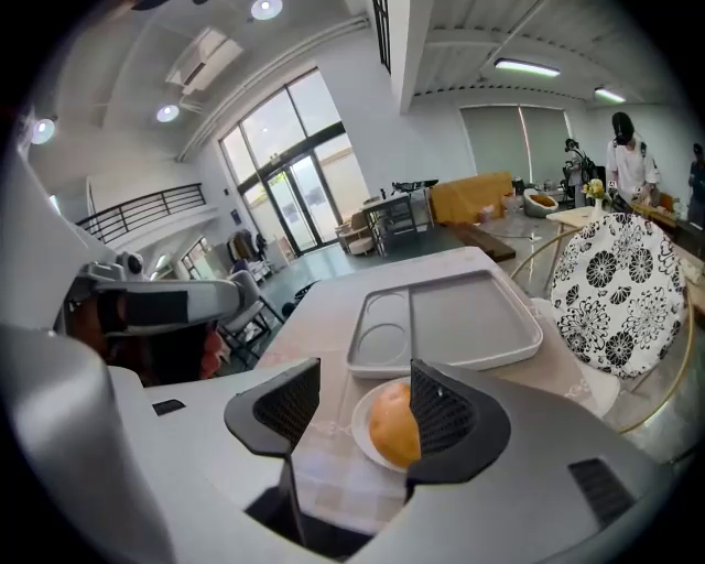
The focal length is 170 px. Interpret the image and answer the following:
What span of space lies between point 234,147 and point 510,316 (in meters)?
6.09

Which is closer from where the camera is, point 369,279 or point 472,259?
point 472,259

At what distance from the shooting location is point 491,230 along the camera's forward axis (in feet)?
8.10

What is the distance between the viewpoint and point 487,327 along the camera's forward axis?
0.744 feet

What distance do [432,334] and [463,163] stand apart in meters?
3.96

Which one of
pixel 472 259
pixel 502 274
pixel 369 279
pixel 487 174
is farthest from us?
pixel 487 174

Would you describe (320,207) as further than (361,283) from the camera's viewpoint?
Yes

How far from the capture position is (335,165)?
3380mm

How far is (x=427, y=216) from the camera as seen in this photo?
123.27 inches

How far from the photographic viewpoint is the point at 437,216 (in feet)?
10.39

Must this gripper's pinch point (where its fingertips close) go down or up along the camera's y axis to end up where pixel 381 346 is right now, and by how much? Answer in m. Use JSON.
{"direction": "down", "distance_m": 0.057}

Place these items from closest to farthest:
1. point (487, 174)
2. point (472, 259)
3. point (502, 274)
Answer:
point (502, 274)
point (472, 259)
point (487, 174)

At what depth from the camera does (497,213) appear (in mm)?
2782

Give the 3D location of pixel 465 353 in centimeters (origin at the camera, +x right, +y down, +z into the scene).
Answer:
(15.5, 10.6, 21.0)

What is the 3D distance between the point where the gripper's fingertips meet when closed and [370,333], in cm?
20.4

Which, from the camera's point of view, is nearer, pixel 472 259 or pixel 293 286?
pixel 472 259

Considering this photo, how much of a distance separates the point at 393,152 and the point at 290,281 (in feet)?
10.80

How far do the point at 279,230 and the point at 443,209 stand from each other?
13.746 feet

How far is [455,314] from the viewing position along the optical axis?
0.908ft

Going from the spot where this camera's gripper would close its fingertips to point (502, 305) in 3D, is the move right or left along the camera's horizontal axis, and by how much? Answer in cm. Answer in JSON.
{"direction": "right", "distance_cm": 26.5}

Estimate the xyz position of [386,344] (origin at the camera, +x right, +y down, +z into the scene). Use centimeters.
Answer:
(4.4, 10.7, 27.0)

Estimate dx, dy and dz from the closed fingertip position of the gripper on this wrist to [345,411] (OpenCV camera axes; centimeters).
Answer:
(-1.4, 13.7, 10.0)

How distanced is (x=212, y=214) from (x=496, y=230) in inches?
280.54

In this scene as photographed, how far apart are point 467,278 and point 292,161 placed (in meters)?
4.62

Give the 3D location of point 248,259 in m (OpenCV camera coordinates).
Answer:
(-3.067, -0.599, 4.068)

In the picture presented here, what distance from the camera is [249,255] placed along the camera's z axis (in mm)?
4024

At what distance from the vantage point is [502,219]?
2.69 meters
